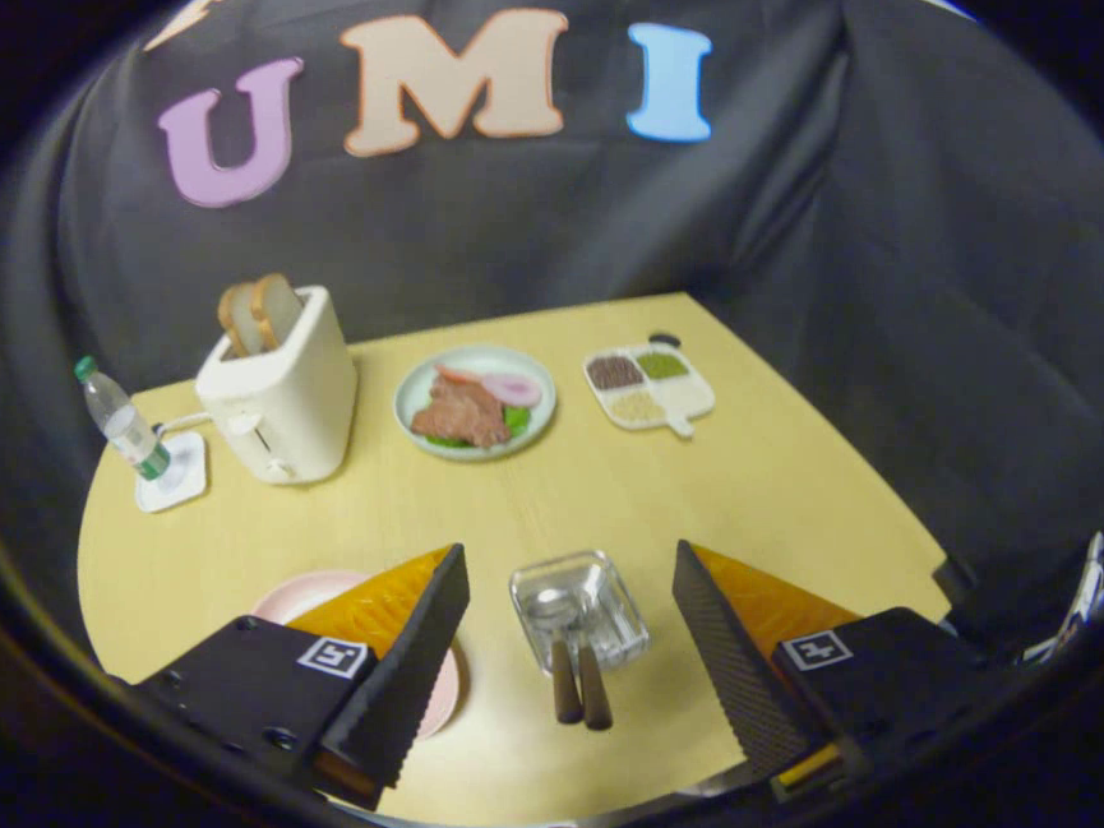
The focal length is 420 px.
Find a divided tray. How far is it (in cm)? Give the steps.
Position in the image: (648, 388)
Edges: (586, 378), (715, 397)
Span in pixels = sqrt((715 - 586)**2 + (397 - 378)**2) = 130 px
True span ~ 18.7 cm
Depth = focal length * true span / span in pixels = 420 * 18.7 / 130 = 60.4 cm
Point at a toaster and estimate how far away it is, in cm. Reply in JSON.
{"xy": [281, 394], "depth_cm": 31.7}
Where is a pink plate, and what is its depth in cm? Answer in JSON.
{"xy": [313, 595], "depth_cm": 27.8}
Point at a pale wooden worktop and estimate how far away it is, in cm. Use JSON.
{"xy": [645, 490], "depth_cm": 45.0}
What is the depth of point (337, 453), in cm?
41.3
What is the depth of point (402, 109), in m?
0.45
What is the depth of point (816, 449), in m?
0.51
